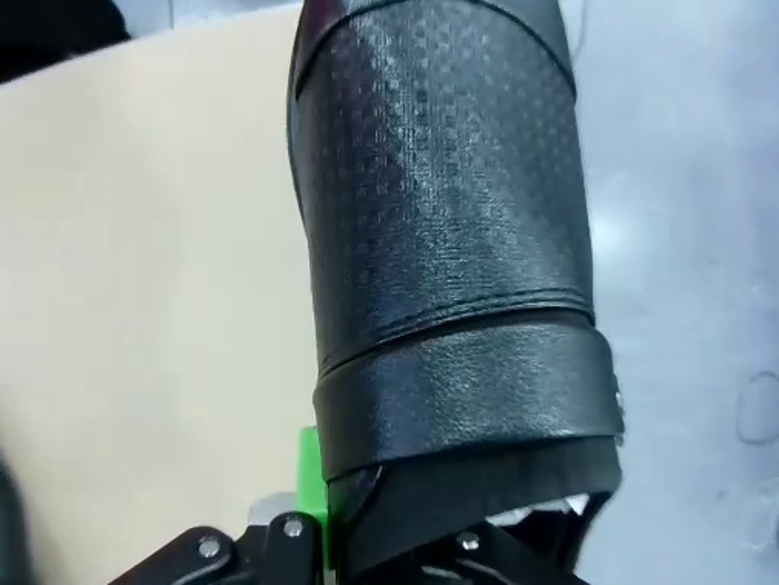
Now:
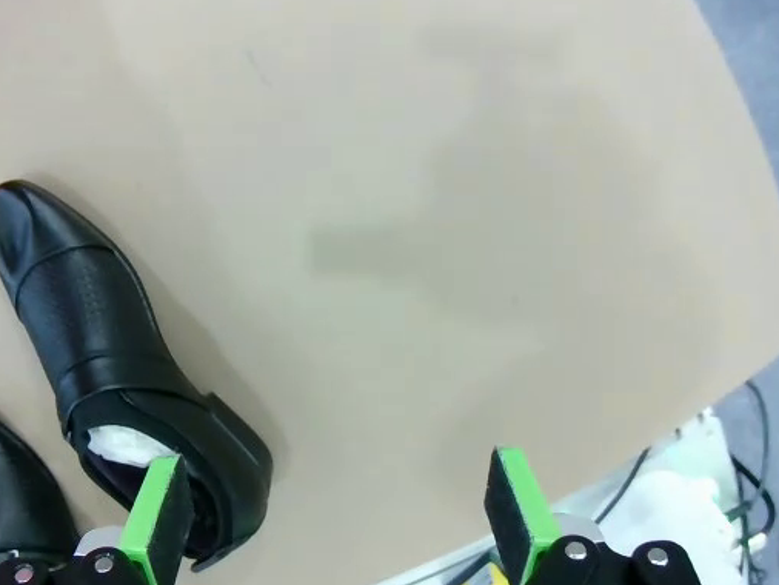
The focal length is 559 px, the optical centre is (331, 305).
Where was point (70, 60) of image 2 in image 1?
[8, 304]
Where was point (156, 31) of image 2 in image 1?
[86, 323]
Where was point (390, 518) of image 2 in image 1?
out of view
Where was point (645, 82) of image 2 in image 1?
hidden
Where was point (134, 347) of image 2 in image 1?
[6, 578]
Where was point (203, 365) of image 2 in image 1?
[56, 581]
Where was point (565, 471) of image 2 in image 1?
out of view
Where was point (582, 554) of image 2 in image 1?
on the gripper
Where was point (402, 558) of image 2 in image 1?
out of view
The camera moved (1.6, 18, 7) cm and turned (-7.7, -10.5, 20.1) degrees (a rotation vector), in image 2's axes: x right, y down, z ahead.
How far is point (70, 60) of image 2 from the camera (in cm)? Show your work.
Match in image 1: (8, 304)
Lens distortion: too large to triangulate
Depth ≈ 31.8 cm
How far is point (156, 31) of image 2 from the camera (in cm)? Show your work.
Match in image 1: (86, 323)
Lens distortion: too large to triangulate
Depth ≈ 31.0 cm
